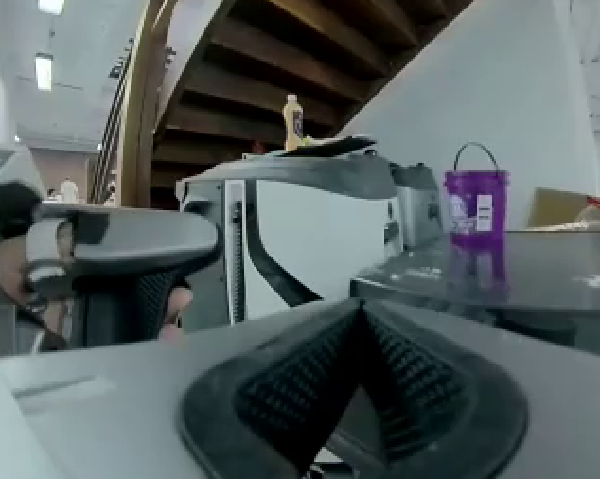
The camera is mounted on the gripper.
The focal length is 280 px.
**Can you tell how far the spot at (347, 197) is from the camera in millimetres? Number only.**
675

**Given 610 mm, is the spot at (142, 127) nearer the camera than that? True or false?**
False

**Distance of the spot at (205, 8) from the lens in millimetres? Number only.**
970

